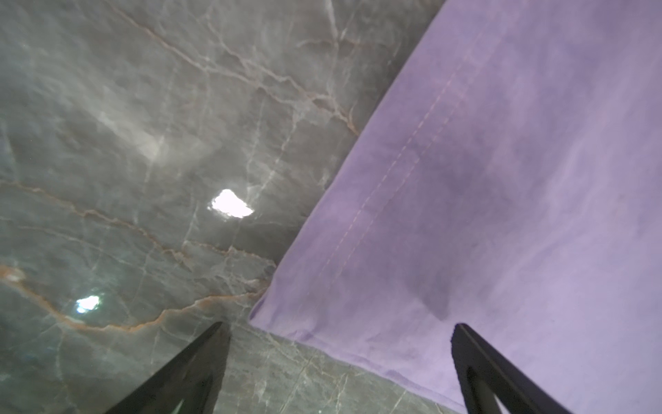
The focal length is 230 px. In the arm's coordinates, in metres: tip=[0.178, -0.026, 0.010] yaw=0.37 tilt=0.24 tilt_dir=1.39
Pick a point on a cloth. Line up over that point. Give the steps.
Cloth: pixel (501, 179)
Going straight down, the gripper lands at: (334, 323)
Gap right in the image: about 0.065 m
Gap up in the image: about 0.058 m
Image right, in the arm's axes = (cos(yaw), sin(yaw)) = (cos(0.37), sin(0.37)) = (0.932, 0.362)
Image up, in the arm's axes = (-sin(yaw), cos(yaw)) = (-0.362, 0.932)
Move = gap right * image right + gap up * image up = 0.065 * (0.932, 0.362) + 0.058 * (-0.362, 0.932) = (0.040, 0.078) m
Goal = tip + move = (0.178, -0.026) + (0.040, 0.078) = (0.218, 0.052) m
Length of the move = sqrt(0.040^2 + 0.078^2) = 0.088 m
Lined up already (within 0.02 m)? 0.088 >= 0.02, so no
